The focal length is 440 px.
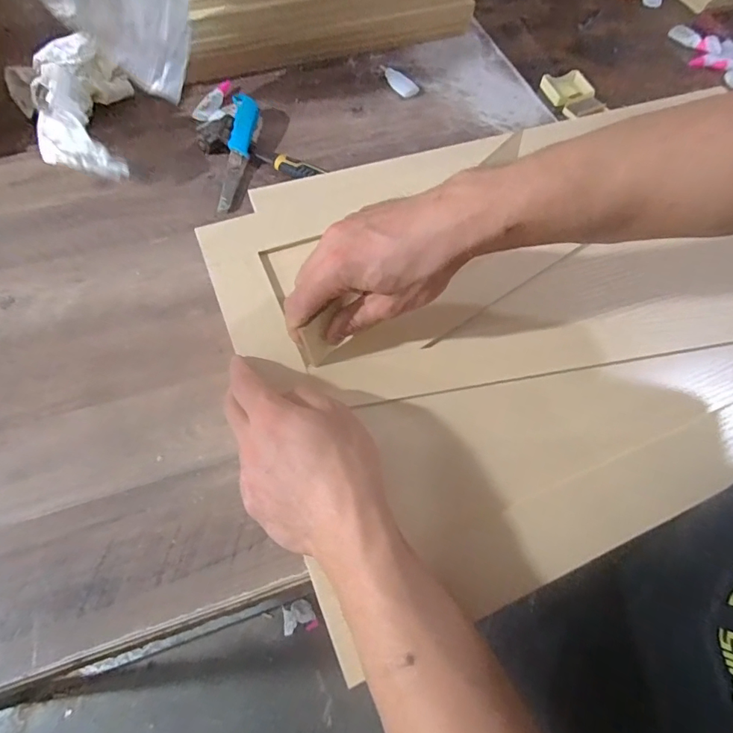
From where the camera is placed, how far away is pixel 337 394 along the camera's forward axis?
34.1 centimetres

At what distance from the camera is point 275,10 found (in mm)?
763

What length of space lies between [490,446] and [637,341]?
16.8cm

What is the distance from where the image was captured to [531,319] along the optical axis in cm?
39.2

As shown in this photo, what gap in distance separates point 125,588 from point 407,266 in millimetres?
398

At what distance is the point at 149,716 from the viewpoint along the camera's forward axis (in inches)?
41.35

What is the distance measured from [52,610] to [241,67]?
0.83m

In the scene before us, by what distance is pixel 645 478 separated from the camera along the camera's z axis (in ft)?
1.05

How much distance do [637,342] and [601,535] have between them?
17.3 centimetres

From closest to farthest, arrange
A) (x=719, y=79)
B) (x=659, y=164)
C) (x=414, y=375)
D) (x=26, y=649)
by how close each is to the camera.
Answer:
1. (x=659, y=164)
2. (x=414, y=375)
3. (x=26, y=649)
4. (x=719, y=79)

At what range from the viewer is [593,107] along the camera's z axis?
801 millimetres

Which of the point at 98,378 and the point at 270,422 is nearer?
the point at 270,422

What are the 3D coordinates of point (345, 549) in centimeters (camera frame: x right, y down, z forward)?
(-1.1, 10.0, 24.3)

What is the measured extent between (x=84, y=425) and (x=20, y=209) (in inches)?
14.61

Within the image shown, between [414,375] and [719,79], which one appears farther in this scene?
[719,79]

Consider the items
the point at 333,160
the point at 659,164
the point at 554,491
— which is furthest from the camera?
the point at 333,160

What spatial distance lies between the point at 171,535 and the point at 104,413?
0.543 feet

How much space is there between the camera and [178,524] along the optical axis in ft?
1.47

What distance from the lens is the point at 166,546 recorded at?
17.19 inches

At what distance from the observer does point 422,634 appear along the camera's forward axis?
21.7 cm

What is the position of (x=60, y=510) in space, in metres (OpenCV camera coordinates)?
(-0.312, 0.147, 0.449)

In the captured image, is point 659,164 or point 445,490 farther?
point 445,490

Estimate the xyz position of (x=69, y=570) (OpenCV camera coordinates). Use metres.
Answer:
(-0.285, 0.196, 0.423)
